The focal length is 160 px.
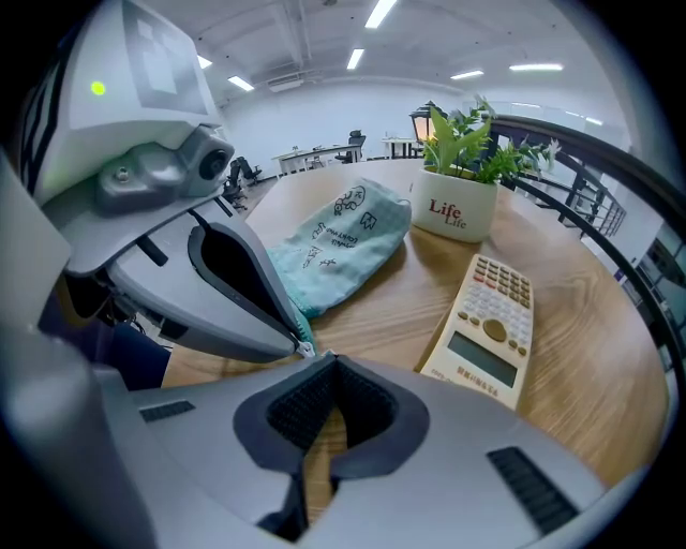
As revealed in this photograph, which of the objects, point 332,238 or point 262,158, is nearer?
point 332,238

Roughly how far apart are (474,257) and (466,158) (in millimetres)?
134

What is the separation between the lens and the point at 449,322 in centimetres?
10.1

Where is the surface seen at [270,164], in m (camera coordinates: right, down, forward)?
(-2.021, -3.371, 4.072)

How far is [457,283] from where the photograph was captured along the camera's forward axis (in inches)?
5.45

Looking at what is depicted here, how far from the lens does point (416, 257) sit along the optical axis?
0.171 metres

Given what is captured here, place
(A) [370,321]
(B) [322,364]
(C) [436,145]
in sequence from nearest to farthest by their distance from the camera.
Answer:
(B) [322,364] → (A) [370,321] → (C) [436,145]

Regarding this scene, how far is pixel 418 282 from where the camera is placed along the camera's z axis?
14.7 centimetres

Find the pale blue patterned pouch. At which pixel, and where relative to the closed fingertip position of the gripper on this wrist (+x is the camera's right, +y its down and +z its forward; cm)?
[337,241], offset (0.5, -9.3, 7.2)

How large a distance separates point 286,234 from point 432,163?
251 millimetres

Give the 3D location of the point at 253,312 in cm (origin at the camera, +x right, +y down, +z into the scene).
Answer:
(-4.5, 1.9, 7.9)

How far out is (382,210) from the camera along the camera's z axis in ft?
0.527

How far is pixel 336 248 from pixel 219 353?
140 mm

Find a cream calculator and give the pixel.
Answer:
(488, 332)

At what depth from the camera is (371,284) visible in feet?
0.502

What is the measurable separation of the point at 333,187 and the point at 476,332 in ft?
1.424

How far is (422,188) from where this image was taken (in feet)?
0.596

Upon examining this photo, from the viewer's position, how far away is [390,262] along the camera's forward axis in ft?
0.561

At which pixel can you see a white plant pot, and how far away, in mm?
(456, 209), 162 mm

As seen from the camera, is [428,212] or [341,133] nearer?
[428,212]
